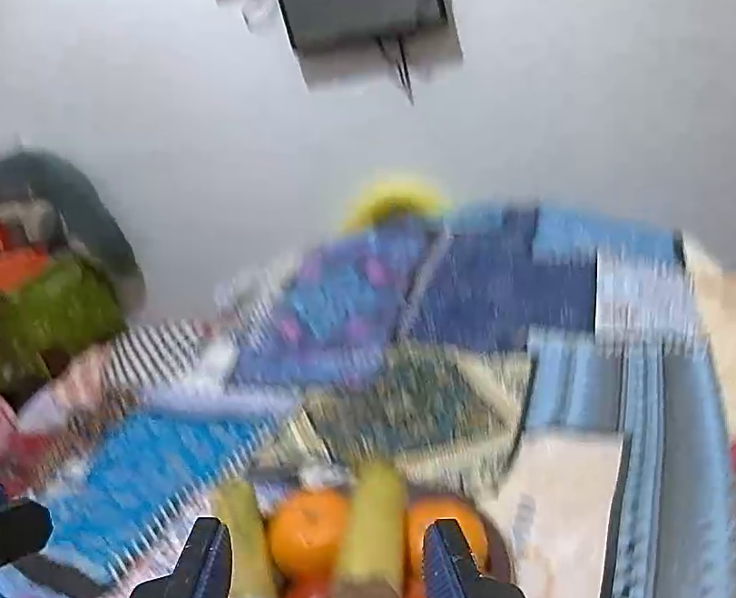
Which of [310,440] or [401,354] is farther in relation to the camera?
[401,354]

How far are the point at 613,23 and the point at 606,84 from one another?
171 mm

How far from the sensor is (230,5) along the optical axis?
137.6 cm

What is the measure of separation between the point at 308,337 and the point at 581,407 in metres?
0.34

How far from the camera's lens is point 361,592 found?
10.07 inches

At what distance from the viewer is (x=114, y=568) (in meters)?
0.37

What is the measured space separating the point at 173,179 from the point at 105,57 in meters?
0.46

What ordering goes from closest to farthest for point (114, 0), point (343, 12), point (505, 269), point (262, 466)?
point (262, 466) → point (505, 269) → point (343, 12) → point (114, 0)

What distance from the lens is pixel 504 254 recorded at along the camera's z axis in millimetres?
700

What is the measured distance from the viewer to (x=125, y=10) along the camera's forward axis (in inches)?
55.70

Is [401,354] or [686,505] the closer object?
[686,505]

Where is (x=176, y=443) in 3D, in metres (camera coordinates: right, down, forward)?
(-0.212, 0.156, 0.581)

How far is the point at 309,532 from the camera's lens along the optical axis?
32.5cm

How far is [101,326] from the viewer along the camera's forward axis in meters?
1.69

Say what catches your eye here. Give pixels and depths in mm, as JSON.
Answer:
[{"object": "green box", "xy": [40, 317], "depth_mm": 1448}]

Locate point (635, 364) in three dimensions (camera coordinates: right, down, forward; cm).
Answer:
(25.2, 5.2, 48.4)

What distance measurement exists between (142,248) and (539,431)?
1.60 metres

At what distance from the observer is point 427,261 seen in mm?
705
